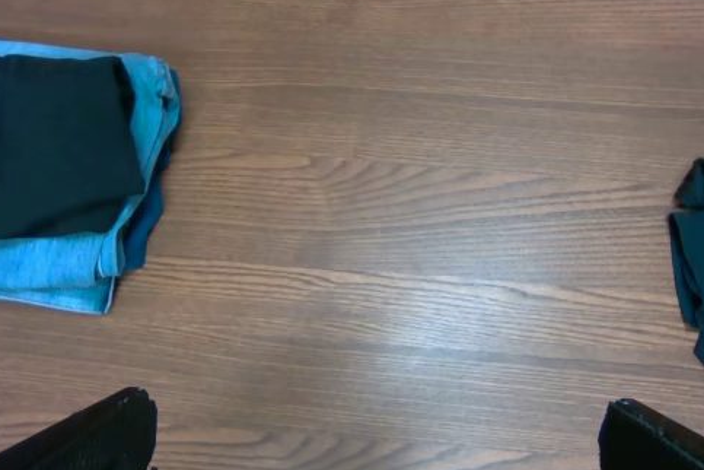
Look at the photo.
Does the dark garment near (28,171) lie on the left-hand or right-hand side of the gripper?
left
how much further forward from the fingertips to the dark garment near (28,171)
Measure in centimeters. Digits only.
31.3
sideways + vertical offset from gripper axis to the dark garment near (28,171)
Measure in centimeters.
left: 30.0 and down: 4.5
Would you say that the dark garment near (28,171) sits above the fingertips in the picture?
yes
